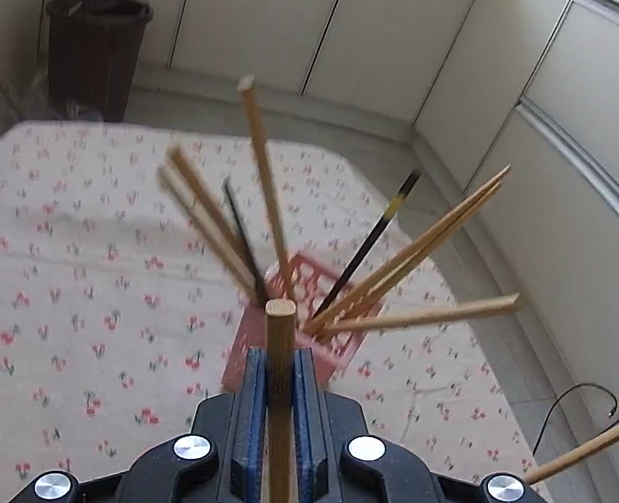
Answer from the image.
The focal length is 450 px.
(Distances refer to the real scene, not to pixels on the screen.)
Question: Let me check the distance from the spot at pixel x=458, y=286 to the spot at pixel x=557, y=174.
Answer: 0.350 m.

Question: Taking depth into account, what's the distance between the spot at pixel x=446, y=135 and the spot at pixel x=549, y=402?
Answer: 0.807 m.

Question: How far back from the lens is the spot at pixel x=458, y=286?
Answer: 1.011 m.

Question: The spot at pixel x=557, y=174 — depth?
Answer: 0.867 m.

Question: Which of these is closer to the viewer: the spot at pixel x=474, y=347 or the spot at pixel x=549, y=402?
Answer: The spot at pixel x=474, y=347.

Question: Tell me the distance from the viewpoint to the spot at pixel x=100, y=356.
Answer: 0.307 m.

